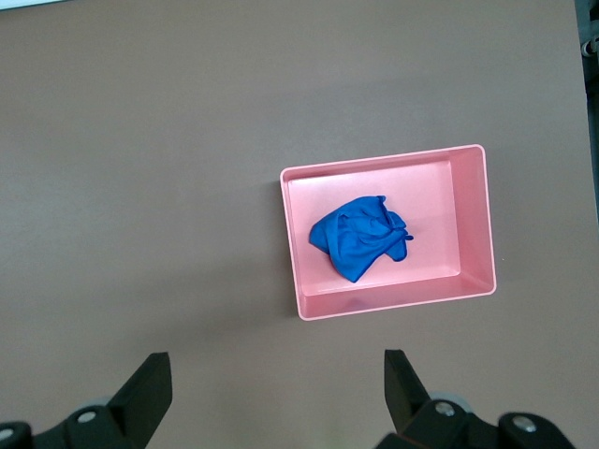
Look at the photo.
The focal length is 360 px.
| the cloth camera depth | 64 cm. |
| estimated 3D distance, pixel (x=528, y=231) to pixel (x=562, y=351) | 25 cm. |
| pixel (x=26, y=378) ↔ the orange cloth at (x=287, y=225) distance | No orange cloth in view. |
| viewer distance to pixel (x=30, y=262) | 65 cm. |
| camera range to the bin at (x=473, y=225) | 63 cm. |
